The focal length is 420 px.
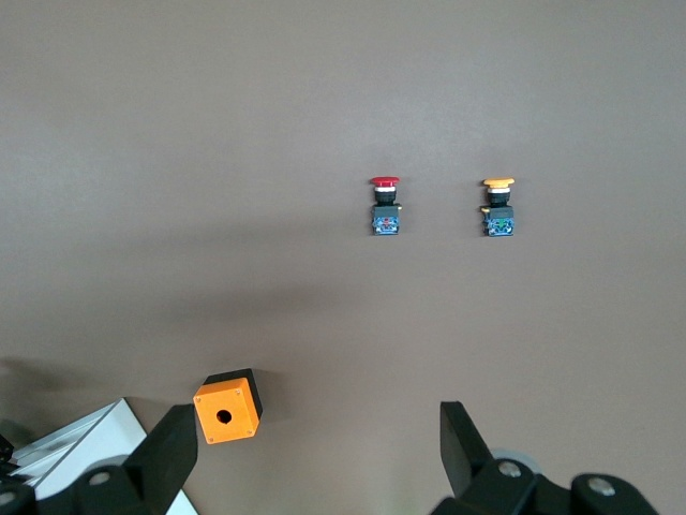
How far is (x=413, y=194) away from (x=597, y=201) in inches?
10.20

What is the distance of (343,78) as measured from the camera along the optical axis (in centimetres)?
55.0

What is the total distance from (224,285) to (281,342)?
120mm

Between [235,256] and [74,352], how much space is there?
0.300 meters

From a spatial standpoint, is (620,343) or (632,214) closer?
(632,214)

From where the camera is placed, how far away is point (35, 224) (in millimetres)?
598

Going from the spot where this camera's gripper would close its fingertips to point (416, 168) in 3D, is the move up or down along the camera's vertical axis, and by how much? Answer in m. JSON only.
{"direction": "up", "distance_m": 0.184}

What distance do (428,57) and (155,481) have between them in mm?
561

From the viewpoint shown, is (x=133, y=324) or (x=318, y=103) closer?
(x=318, y=103)

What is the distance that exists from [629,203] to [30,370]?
36.60 inches

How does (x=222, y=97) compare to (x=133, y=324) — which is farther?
(x=133, y=324)

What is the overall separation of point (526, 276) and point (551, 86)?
261 millimetres

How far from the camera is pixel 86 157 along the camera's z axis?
1.896ft

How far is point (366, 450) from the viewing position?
2.180 feet

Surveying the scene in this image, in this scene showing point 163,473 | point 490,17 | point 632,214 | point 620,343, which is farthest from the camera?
point 620,343

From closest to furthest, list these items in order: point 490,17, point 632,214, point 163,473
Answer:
point 163,473 → point 490,17 → point 632,214

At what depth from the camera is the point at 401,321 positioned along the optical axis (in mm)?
619

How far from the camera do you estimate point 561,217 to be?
583mm

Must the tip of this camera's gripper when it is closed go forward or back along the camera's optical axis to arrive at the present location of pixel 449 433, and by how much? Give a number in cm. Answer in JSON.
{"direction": "back", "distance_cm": 2.8}

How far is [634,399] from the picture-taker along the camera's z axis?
2.093 feet

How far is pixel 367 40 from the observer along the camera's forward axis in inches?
21.25

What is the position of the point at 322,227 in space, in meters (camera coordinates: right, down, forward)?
(-0.033, -0.044, 0.592)

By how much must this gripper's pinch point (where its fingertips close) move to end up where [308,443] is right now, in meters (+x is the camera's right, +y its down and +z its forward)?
(-0.049, 0.236, 0.499)

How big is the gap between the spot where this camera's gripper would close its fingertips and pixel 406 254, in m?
0.451

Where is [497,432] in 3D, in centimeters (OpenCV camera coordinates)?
(24.2, 27.6, 65.5)

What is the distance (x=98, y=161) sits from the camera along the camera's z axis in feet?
1.899

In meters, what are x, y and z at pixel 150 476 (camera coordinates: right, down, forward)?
(-0.055, 0.061, 0.115)
